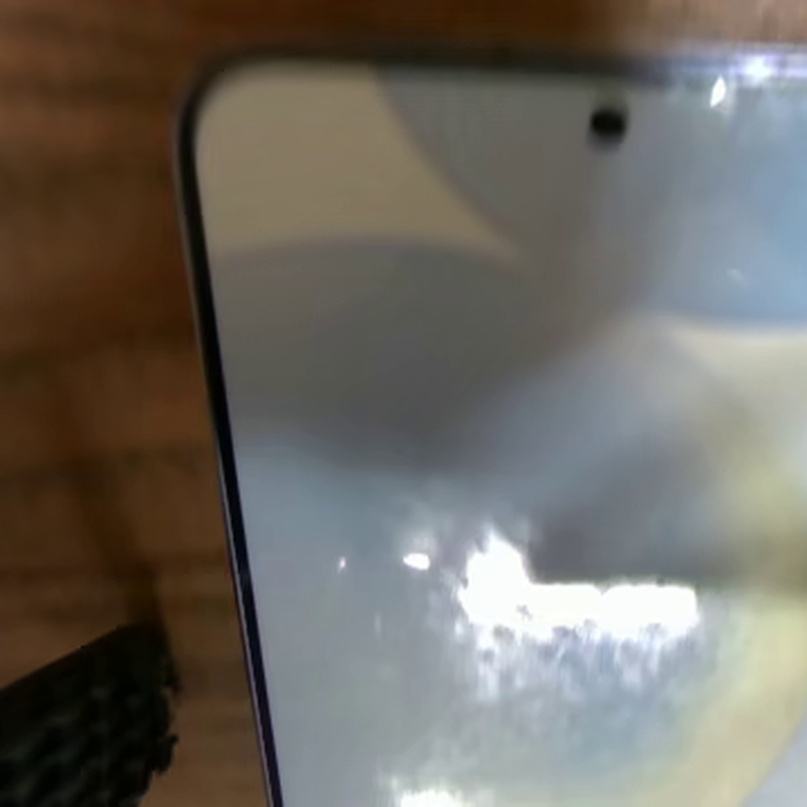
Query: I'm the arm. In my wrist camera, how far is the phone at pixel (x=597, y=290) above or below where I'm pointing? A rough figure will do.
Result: Up 5 cm.
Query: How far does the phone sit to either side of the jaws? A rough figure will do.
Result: Right 1 cm.
